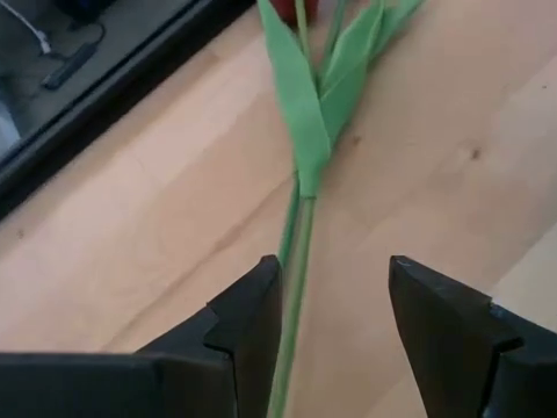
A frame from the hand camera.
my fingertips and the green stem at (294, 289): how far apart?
That's about 48 millimeters.

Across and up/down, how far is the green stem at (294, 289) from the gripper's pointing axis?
It's 12 millimeters to the left and 27 millimeters down.

